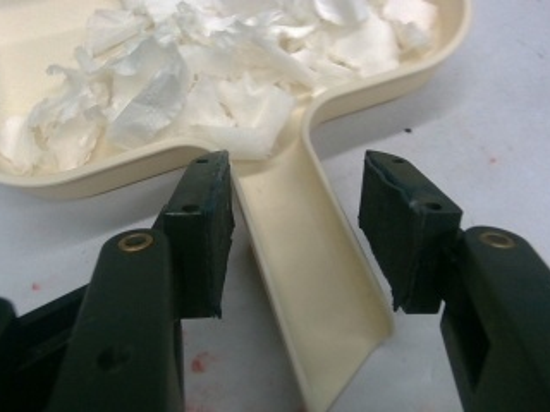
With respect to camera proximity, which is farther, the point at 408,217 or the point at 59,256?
the point at 59,256

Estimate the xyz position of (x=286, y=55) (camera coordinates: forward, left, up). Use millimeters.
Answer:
(121, -4, 49)

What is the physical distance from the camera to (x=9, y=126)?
13.2cm

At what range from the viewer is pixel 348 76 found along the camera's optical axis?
12.8 cm

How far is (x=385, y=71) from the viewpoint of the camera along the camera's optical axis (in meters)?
0.128

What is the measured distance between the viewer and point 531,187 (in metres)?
0.123

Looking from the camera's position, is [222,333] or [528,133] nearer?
[222,333]

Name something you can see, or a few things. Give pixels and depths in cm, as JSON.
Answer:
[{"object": "dustpan handle", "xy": [303, 249], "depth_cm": 11.7}]

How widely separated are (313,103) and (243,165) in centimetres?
3.1

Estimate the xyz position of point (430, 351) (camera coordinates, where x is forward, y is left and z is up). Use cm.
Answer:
(10.7, -4.5, -4.2)

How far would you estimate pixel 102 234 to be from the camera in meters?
0.119

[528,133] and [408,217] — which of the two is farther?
[528,133]

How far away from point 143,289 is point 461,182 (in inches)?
4.21

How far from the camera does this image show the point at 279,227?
11.9 cm

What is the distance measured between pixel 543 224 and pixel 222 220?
0.341ft

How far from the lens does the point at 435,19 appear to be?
0.131m

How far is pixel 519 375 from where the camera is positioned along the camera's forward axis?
50 mm

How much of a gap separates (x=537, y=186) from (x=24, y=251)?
168 mm
